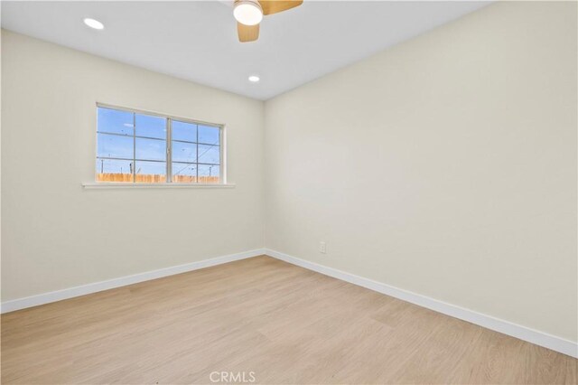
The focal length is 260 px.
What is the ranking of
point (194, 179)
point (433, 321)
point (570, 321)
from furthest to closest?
point (194, 179), point (433, 321), point (570, 321)

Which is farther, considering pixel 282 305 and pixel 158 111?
pixel 158 111

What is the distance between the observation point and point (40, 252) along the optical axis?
2.41 meters

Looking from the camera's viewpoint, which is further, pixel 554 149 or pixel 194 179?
pixel 194 179

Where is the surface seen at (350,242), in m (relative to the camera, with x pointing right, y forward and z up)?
(0.72, 2.96, -0.58)

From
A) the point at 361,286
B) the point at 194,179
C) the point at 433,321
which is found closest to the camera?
the point at 433,321

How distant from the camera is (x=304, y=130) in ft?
11.5

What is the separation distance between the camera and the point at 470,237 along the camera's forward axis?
82.3 inches

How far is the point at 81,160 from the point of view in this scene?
2.62 meters

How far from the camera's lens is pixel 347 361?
1.64 metres

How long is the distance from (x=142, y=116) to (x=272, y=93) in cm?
177

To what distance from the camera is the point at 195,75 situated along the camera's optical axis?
3172 millimetres

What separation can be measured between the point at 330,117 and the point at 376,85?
0.64 m

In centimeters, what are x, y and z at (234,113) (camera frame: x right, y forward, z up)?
(-81, 380, 117)

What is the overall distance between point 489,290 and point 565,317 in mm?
408

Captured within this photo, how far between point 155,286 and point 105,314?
650mm

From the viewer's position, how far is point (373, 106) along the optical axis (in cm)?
272

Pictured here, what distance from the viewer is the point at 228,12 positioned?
2057mm

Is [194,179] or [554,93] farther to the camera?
[194,179]

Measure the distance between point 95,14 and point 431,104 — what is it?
2.93m

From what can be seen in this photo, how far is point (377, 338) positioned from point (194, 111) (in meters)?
3.25

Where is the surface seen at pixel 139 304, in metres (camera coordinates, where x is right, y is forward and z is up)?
(-1.42, 2.44, -1.06)

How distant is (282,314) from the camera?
7.34 ft
